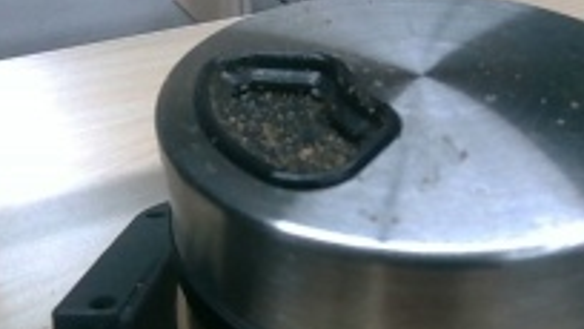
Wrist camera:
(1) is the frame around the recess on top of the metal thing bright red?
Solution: no, it's black
(2) Can you tell how far the surface at 24,133 is from the camera, in m?
Solution: The camera is 0.414 metres from the surface at 24,133.
(3) Do you think the surface at 95,241 or the surface at 310,316 is closer to the camera?
Solution: Going with the surface at 310,316.
(4) The brushed steel lid @ 425,204: less than 0.03 metres from camera?
Solution: No.
(5) Between the brushed steel lid @ 425,204 and the surface at 95,241, how far is it, in m?
Solution: Best guess: 0.295 metres.
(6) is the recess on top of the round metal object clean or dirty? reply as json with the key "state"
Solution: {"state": "dirty"}
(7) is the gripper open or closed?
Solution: i can't tell, since no gripper fingers are clearly visible in the photo.
